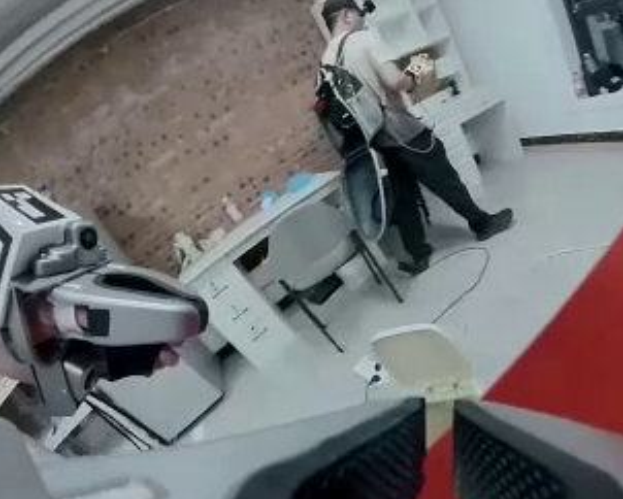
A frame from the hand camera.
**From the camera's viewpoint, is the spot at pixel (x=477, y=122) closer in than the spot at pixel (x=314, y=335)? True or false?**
false

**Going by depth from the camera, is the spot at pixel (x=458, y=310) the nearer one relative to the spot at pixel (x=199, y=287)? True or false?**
true

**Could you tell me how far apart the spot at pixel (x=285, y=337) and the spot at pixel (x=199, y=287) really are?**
0.6 m

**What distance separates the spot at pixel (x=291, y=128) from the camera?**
2.4 m

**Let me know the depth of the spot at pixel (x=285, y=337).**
2.1 m

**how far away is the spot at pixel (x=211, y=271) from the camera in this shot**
1.9 m

